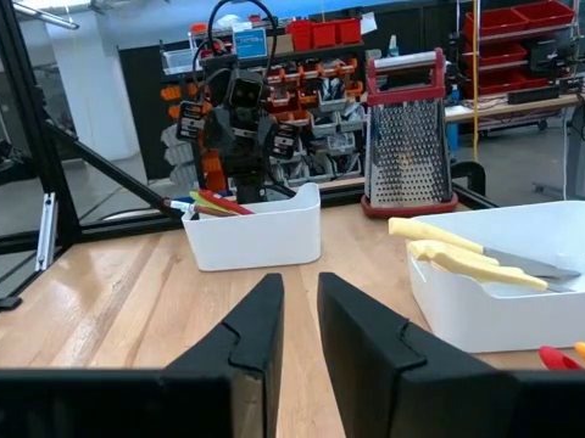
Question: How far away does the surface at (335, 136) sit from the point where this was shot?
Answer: 2387 mm

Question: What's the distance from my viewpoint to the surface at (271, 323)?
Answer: 74 mm

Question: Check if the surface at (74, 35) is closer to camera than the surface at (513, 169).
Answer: No

